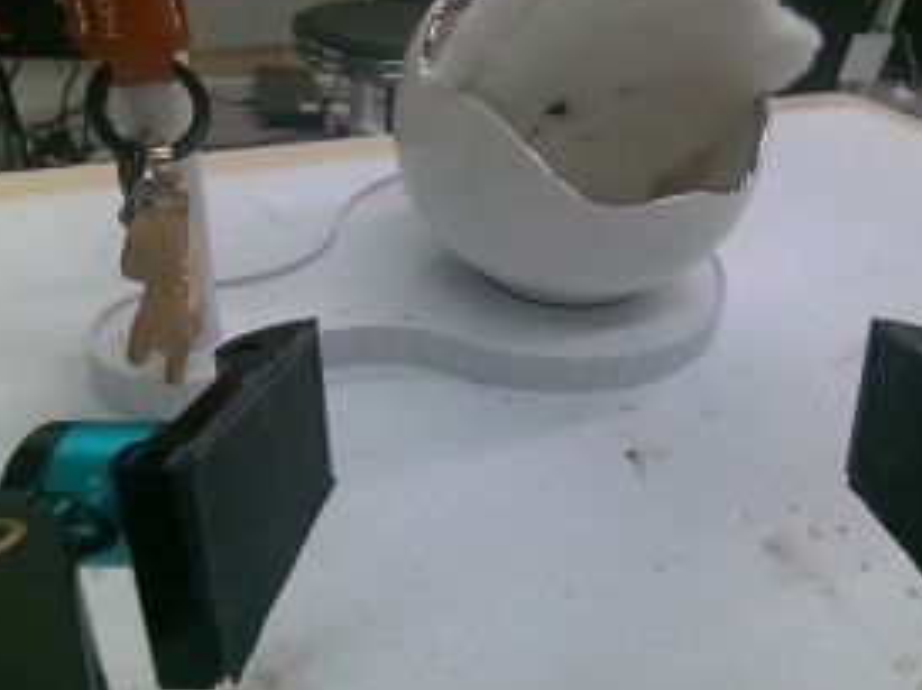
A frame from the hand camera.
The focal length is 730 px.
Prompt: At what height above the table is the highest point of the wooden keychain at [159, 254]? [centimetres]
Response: 7.3 cm

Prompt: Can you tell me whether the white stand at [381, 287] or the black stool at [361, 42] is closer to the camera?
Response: The white stand

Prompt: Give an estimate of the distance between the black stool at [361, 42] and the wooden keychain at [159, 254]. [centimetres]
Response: 95.5 cm

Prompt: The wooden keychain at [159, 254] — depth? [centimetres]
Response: 19.9 cm

